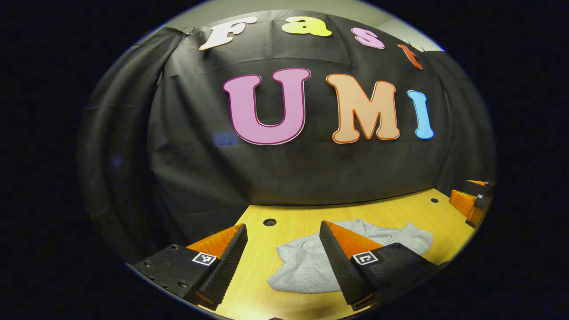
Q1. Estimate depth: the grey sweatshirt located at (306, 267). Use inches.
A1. 10.9 inches.

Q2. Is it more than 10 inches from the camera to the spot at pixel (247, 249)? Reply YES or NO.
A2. YES.

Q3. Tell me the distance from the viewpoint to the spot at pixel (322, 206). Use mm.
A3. It's 622 millimetres away.

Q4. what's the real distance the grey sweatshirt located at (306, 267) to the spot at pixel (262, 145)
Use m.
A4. Somewhere around 0.463 metres.

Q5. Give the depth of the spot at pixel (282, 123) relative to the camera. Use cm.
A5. The depth is 45.7 centimetres.

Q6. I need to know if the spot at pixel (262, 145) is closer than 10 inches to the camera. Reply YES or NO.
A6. NO.

